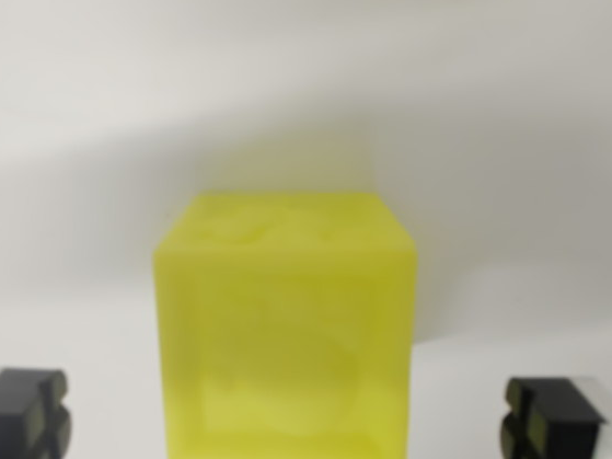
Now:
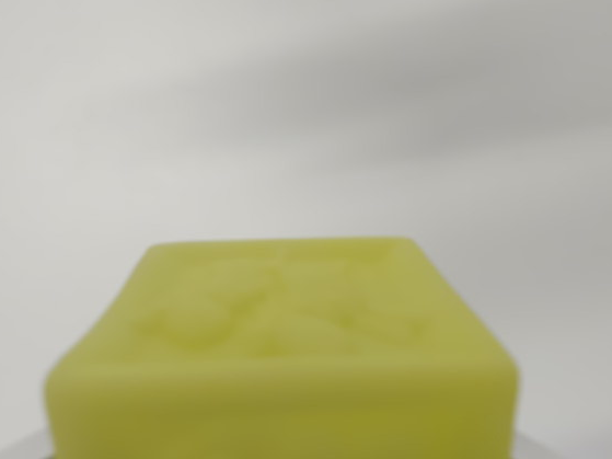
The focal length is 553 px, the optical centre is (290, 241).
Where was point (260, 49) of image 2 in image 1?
[205, 34]
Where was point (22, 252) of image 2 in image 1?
out of view
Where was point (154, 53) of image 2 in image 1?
out of view
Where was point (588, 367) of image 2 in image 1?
out of view
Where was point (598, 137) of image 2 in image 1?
out of view
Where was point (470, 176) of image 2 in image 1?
out of view
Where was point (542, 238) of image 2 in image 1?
out of view
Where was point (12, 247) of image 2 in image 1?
out of view
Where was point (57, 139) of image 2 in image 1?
out of view
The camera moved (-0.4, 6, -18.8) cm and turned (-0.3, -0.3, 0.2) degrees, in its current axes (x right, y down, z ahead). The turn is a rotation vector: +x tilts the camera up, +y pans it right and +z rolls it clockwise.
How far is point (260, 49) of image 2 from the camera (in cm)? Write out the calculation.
Same point in image 1: (205, 34)
Lens distortion: small
Corrected for the turn = (205, 34) rotated by (0.3, 0.3, -0.2) degrees = (207, 31)
Parallax in x = 207 - 260 = -53 px
Pixels from centre = 207 - 290 = -83 px
Depth = (focal length * move right - pixels from centre * move ahead) / parallax = (553 * (-0.4) - (-83) * (-18.8)) / (-53) = (-221.2 - 1560.4) / (-53) = -1781.6 / (-53) = 33.6 cm
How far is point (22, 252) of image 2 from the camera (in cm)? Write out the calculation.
Same point in image 1: out of view, so can't triangulate
Depth ≈ 37.6 cm
